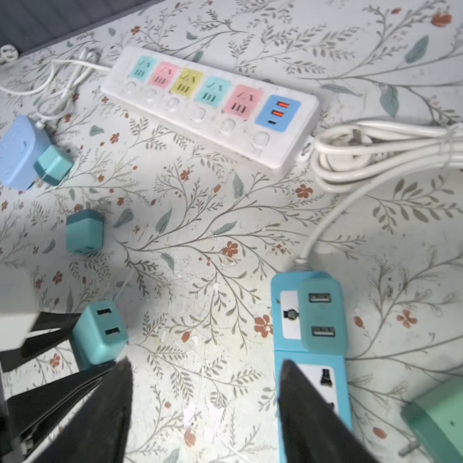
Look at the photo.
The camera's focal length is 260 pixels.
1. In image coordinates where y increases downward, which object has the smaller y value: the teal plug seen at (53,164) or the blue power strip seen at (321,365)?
The teal plug
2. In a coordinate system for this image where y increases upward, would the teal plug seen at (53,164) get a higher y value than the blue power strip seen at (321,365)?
Yes
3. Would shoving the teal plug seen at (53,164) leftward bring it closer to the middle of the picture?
No
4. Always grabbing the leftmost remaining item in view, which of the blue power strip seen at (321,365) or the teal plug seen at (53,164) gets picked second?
The blue power strip
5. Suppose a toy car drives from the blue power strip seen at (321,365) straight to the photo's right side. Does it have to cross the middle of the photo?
No
